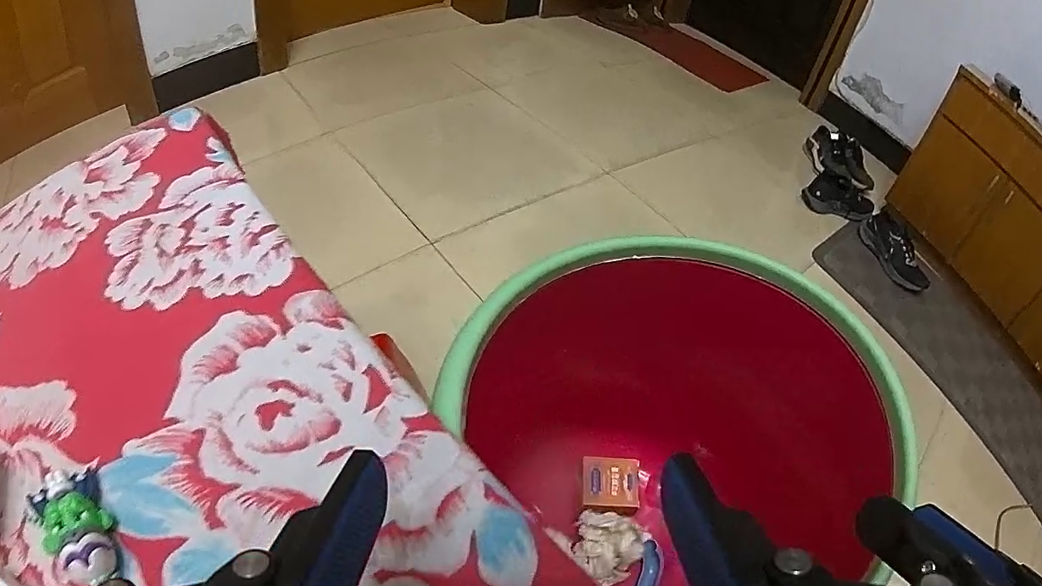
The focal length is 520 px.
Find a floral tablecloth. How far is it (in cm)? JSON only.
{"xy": [113, 308], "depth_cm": 18.1}
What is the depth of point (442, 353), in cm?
86.4
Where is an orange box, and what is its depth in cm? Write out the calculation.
Pixel: (609, 483)
Edge pixels: (582, 484), (641, 487)
Span in the image = √((641 − 582)² + (487 − 484)²) = 59 px
Actual span ≈ 4.9 cm
Depth = focal length × actual span ÷ span in the image = 520 × 4.9 ÷ 59 = 43.2 cm
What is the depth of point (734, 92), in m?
1.772
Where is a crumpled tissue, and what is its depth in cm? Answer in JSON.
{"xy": [609, 545], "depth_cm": 38.6}
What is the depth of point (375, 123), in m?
1.258
